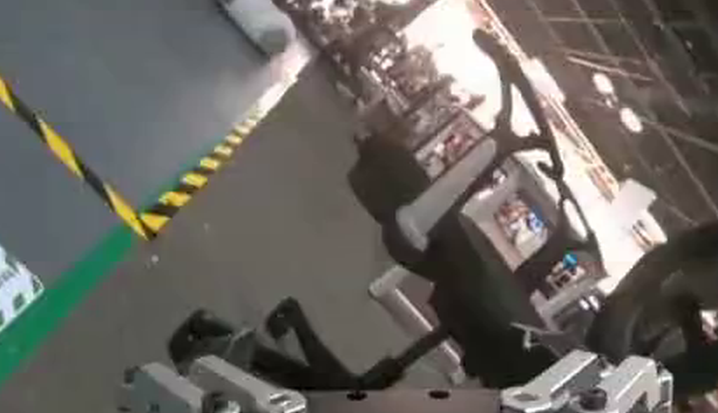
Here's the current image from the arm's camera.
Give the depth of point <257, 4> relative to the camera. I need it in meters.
3.1 m
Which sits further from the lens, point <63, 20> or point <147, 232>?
point <63, 20>
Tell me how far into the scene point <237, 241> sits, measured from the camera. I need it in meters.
1.5 m
